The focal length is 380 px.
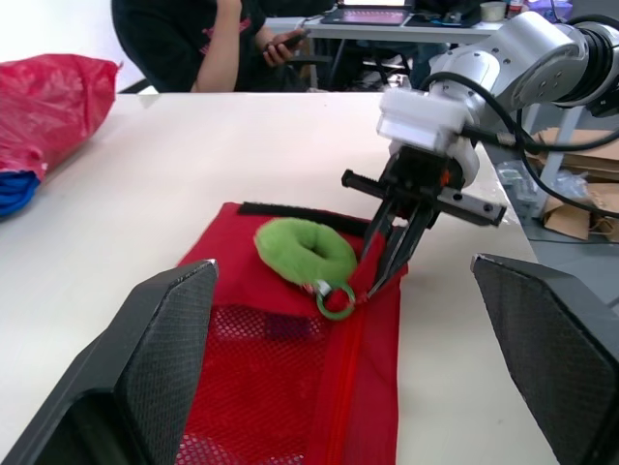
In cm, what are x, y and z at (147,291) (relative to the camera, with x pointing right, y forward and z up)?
(-3.3, 7.4, -1.1)

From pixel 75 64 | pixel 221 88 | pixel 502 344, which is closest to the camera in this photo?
pixel 502 344

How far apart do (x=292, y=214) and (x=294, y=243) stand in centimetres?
7.1

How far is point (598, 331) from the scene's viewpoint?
6.1 centimetres

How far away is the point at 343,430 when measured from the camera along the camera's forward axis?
0.697ft

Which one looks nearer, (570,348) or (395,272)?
(570,348)

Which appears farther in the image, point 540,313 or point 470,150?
point 470,150

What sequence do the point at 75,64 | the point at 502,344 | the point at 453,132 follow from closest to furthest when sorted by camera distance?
the point at 502,344, the point at 453,132, the point at 75,64

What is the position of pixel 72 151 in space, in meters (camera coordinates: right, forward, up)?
(-0.323, 0.500, 0.111)

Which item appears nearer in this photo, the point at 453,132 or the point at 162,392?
the point at 162,392

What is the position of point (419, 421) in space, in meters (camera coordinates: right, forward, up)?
(0.065, 0.230, -0.115)

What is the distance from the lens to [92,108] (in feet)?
1.65

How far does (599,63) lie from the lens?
0.978ft

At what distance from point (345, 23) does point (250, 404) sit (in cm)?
118.0

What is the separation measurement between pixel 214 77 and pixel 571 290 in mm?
884

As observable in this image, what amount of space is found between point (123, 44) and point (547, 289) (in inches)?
39.57

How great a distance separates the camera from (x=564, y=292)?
7.0 cm

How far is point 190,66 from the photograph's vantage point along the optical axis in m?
0.85

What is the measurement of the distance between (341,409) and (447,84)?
231mm

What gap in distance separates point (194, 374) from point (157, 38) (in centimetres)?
93.9

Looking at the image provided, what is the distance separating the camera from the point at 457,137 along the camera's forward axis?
21.3 cm

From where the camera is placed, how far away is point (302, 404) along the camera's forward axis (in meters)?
0.23

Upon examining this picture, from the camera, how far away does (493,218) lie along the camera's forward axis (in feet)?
0.78
